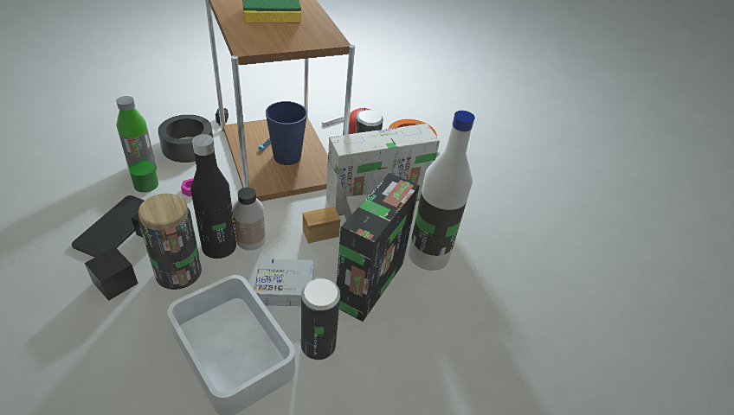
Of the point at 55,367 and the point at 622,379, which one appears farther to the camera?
the point at 622,379

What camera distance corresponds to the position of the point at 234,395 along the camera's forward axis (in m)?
0.668

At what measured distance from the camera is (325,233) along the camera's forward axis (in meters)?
0.941

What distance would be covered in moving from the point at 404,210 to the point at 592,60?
3.778ft

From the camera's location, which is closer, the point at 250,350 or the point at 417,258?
the point at 250,350

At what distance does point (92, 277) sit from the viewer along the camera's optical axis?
2.685 ft

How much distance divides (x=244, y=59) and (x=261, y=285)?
35.8 cm

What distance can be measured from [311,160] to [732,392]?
84.0cm

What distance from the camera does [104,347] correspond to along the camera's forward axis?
29.75 inches

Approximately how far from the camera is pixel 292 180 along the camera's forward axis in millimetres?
1044

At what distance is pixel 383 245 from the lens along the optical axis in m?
0.748

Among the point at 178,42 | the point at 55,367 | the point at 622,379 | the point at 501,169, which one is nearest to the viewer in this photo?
the point at 55,367

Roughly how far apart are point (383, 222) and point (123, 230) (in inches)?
19.37

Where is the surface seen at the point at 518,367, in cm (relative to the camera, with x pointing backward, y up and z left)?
(-79.3, -24.7, -23.2)

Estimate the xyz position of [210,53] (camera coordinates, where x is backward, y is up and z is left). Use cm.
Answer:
(-142.8, 42.8, 43.3)

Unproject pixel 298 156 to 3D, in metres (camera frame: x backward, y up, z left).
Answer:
(-1.077, 0.106, 0.144)

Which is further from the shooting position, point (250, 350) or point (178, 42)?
point (178, 42)

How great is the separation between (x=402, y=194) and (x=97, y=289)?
20.19 inches

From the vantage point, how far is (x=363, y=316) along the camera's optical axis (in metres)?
0.818

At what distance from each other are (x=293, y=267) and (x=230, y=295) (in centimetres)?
11.0

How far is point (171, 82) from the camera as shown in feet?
4.264

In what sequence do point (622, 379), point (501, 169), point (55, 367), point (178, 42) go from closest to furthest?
1. point (55, 367)
2. point (622, 379)
3. point (501, 169)
4. point (178, 42)

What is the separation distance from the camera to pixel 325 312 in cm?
68.8
